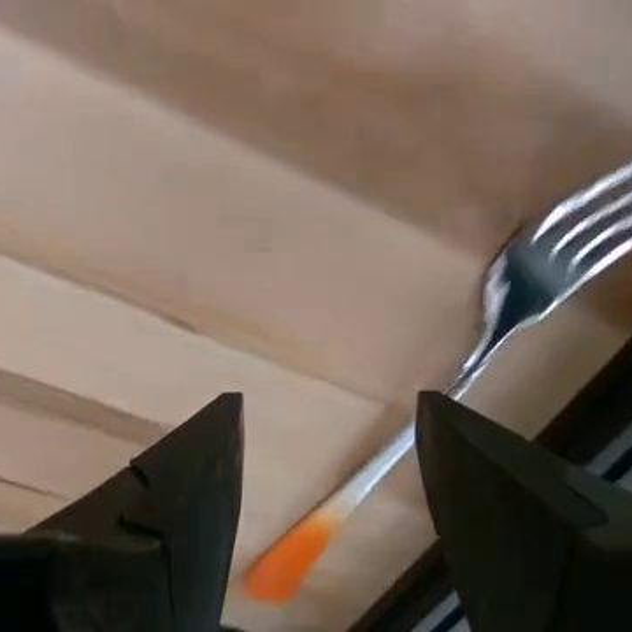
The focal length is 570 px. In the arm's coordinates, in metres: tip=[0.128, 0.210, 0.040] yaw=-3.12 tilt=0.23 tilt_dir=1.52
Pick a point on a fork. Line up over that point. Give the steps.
Fork: pixel (536, 288)
Spot straight below the gripper: (327, 292)
Offset right in the picture ≈ 0.054 m
Offset up in the picture ≈ 0.001 m
Picture right, in the arm's axes = (cos(yaw), sin(yaw)) = (cos(-3.12), sin(-3.12)) = (-1.000, -0.022)
Picture up, in the arm's axes = (-sin(yaw), cos(yaw)) = (0.022, -1.000)
Move = offset right × picture right + offset up × picture up = 0.054 × (-1.000, -0.022) + 0.001 × (0.022, -1.000) = (-0.054, -0.002) m
New position = tip + move = (0.128, 0.210) + (-0.054, -0.002) = (0.074, 0.208) m
Length of the move = √((-0.054)² + (-0.002)²) = 0.054 m
Lined up before moving (within 0.02 m)? 0.054 ≥ 0.02, so no
